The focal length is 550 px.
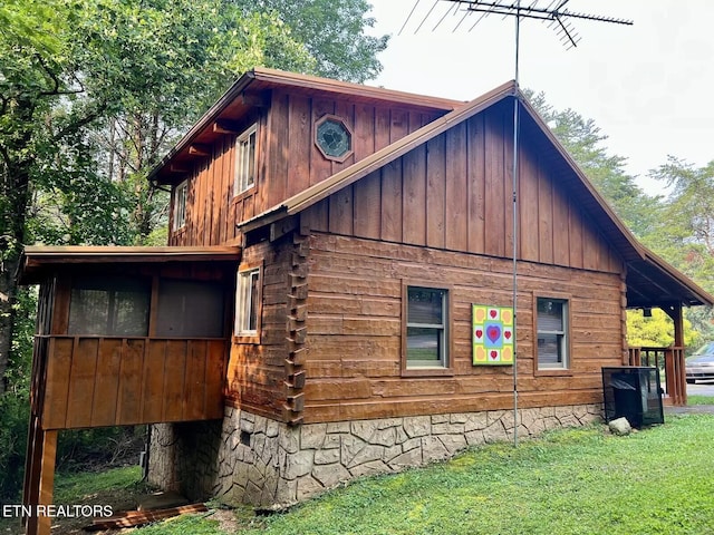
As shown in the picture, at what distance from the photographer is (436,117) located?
10938 mm

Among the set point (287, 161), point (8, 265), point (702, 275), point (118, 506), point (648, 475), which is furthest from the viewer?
point (702, 275)

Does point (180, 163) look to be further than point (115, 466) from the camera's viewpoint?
No

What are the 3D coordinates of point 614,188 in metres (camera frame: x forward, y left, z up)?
(35.16, -16.58, 5.07)

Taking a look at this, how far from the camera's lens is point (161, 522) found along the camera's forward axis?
8094mm

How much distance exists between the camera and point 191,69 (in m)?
14.1

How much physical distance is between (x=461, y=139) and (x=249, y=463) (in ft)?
20.7

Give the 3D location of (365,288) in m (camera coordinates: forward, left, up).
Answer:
(8.06, -0.12, -0.31)

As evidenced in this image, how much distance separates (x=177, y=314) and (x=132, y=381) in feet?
4.27

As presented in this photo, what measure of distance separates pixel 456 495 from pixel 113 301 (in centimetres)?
587

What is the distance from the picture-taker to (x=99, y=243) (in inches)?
591

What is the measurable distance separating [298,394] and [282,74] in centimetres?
492

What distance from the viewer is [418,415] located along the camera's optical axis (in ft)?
27.4

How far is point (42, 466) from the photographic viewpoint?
7684mm

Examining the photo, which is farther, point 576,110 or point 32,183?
point 576,110

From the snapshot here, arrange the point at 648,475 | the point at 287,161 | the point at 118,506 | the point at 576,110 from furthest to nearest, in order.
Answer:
the point at 576,110, the point at 118,506, the point at 287,161, the point at 648,475

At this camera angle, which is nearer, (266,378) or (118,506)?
(266,378)

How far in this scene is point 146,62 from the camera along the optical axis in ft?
43.3

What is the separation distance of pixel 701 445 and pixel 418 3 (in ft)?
25.4

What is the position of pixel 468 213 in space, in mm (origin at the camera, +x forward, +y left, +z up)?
(9391, -1911, 932)

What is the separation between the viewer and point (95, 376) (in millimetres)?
8039

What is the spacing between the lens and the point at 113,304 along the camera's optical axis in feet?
28.2

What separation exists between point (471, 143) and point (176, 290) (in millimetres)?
5658
